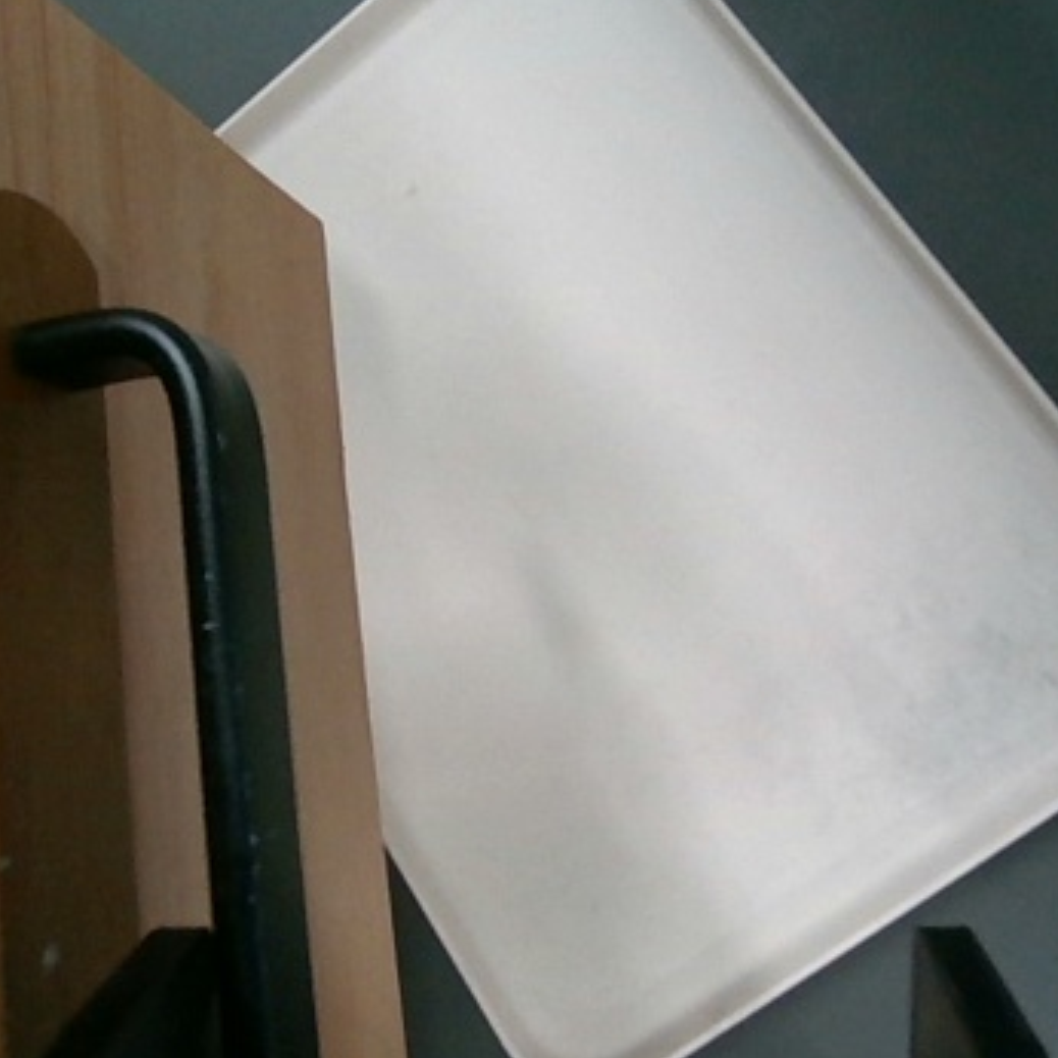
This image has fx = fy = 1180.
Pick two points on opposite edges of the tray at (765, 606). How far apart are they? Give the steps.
Actual size: about 38.4 cm
Opposite edges: (270, 89), (920, 901)
Size in pixels = sqrt((920 - 270)^2 + (901 - 89)^2) = 1040 px
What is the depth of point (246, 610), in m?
0.150
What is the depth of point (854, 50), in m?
0.405
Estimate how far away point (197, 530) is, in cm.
14.9
